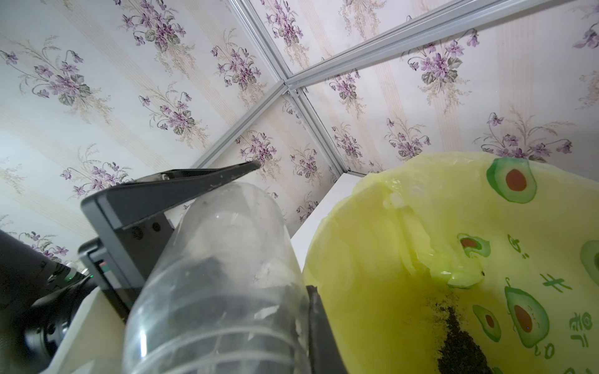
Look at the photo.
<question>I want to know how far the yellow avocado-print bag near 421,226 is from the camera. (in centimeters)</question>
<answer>That's 27.7 cm.</answer>
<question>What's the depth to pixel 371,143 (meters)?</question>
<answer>I'd estimate 0.646 m.</answer>
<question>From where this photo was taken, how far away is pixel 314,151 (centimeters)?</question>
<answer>Estimated at 81.5 cm.</answer>
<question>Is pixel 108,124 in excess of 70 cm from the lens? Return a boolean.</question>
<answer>False</answer>
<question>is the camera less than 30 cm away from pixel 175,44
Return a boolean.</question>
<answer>False</answer>
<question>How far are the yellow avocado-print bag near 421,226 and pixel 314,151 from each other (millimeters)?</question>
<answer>About 576 mm apart.</answer>
